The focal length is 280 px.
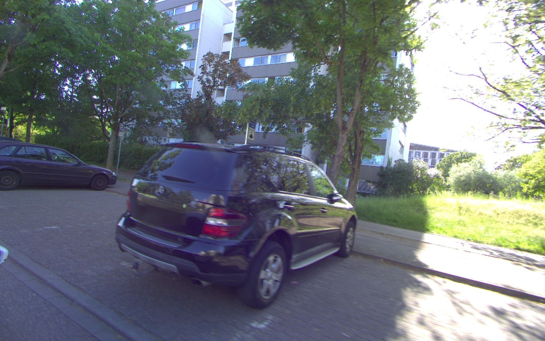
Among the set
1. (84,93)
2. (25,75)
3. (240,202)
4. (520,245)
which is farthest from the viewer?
(84,93)

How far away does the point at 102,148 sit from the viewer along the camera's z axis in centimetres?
2207

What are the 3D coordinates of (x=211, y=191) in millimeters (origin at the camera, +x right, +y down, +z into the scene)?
(-561, 185, 2580)

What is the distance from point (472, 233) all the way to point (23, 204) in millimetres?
13841

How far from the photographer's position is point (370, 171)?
3158 centimetres

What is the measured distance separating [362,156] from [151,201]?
13946 millimetres

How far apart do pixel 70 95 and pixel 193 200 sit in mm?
29308

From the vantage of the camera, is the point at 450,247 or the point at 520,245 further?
the point at 520,245

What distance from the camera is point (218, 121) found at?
60.8 ft

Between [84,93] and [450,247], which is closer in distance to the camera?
[450,247]

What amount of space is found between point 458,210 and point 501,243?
457 cm

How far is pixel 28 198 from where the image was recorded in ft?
25.0

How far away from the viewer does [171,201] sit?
9.04ft

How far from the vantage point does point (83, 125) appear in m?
26.7

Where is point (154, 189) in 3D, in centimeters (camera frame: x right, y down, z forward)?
(-124, 19, 297)

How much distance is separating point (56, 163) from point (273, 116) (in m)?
7.67

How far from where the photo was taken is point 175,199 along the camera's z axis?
109 inches

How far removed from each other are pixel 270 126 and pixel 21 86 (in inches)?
913

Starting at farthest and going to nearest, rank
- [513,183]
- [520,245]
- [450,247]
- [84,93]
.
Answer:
[513,183], [84,93], [520,245], [450,247]

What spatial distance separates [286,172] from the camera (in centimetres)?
352

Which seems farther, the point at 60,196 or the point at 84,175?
the point at 84,175

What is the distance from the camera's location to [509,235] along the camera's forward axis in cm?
1012

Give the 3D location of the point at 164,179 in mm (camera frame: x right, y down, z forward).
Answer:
(-1097, 87, 2884)
